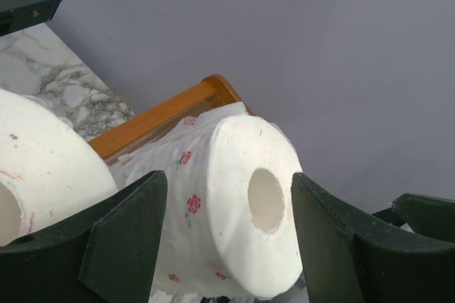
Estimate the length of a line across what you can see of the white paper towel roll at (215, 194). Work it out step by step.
Actual span ≈ 11.6 cm
Endpoints: (188, 118), (252, 295)
Apparent span = sqrt((252 - 188)^2 + (295 - 118)^2) = 188 px
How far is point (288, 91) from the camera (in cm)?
53.5
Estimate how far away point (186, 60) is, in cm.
57.6
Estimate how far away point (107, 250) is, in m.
0.087
